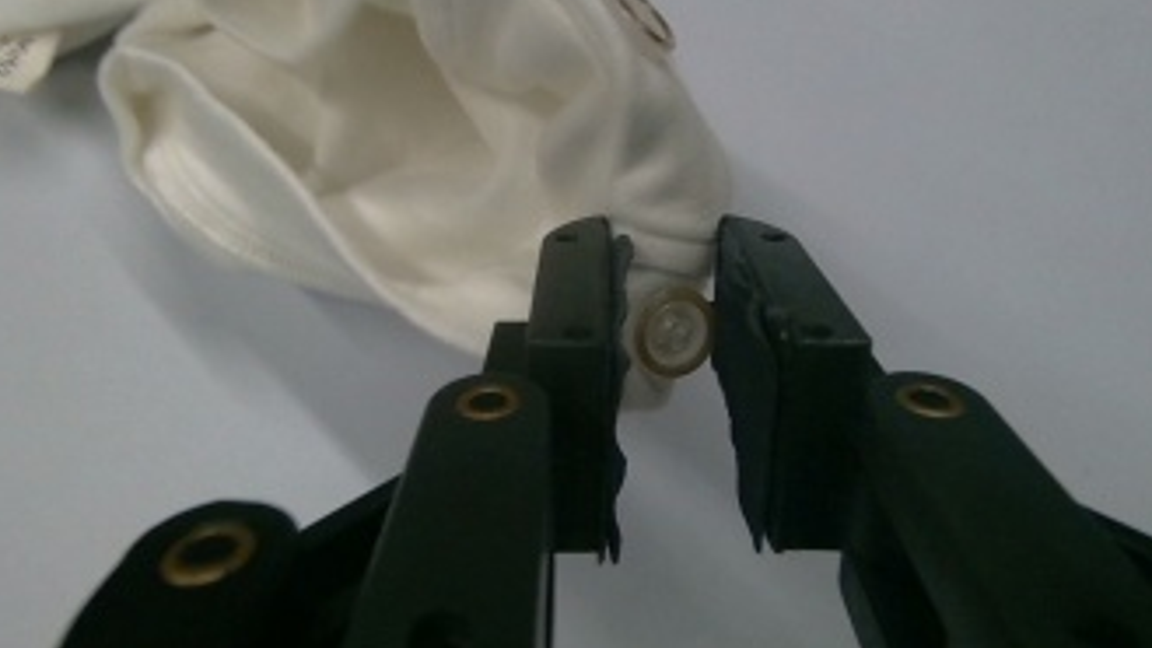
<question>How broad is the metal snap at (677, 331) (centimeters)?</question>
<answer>1.0</answer>
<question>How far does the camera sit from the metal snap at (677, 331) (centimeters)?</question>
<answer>9.8</answer>
